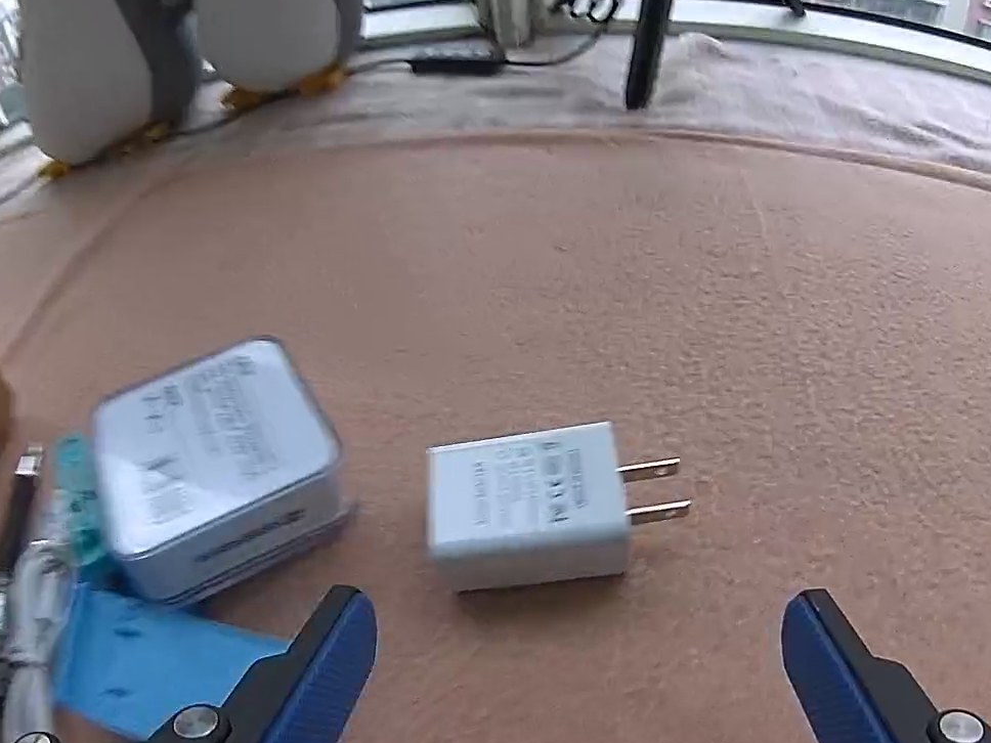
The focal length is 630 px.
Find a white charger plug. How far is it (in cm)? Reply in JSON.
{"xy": [528, 505], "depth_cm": 14.6}
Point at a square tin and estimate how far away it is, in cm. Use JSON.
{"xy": [215, 469], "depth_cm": 14.6}
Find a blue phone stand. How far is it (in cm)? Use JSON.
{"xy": [148, 662], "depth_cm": 12.9}
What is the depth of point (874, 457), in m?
0.176
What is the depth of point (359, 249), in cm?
24.9
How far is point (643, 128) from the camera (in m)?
0.301
